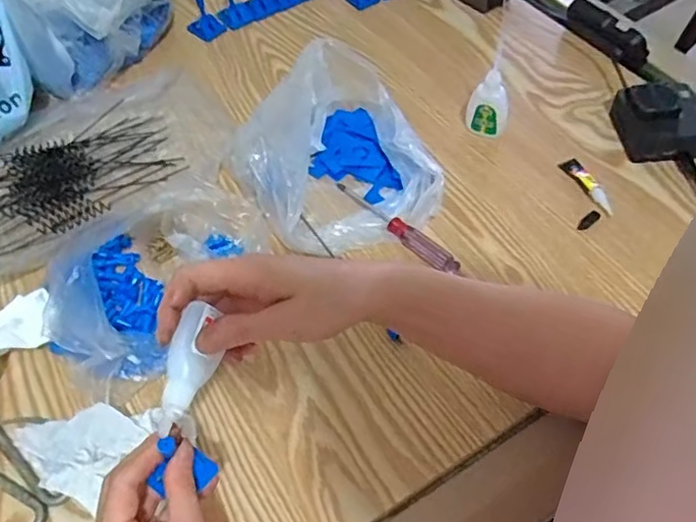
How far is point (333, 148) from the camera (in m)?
0.545
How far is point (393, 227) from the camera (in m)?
0.567
